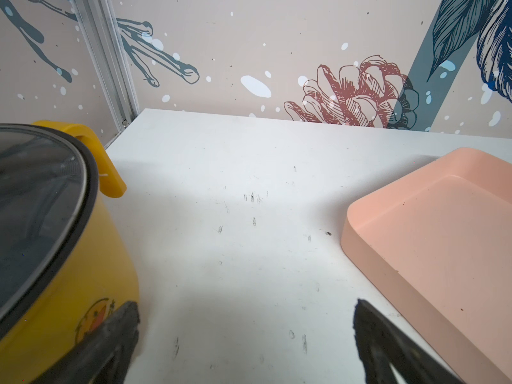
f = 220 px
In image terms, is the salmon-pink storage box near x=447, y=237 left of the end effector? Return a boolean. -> False
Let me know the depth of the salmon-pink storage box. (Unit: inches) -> 9.5in
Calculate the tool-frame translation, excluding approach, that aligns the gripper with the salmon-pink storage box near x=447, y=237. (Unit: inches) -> 9.0in right; 2.7in down
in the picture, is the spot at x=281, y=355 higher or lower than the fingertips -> Lower
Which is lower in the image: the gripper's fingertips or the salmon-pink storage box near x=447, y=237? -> The gripper's fingertips
